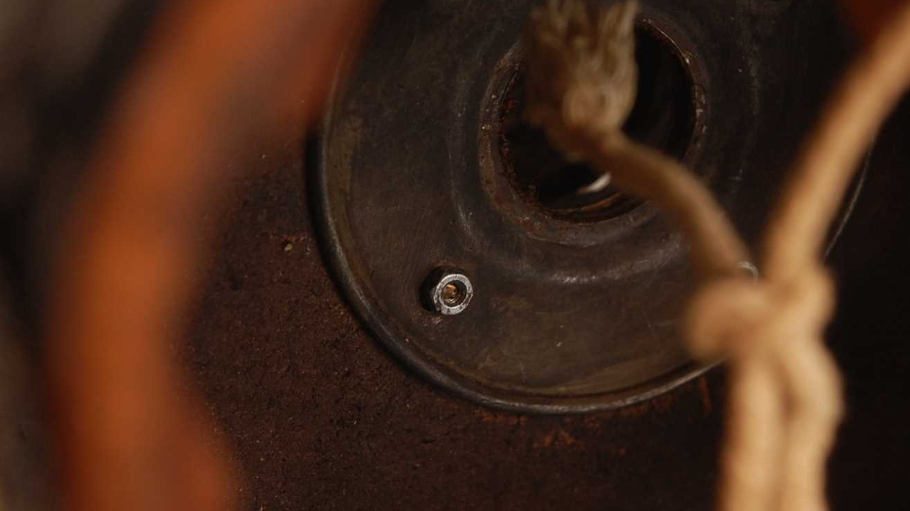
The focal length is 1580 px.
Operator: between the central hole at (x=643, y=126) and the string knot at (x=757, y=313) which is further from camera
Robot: Probably the central hole.
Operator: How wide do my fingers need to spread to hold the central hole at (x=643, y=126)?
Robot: Something like 2.4 cm.
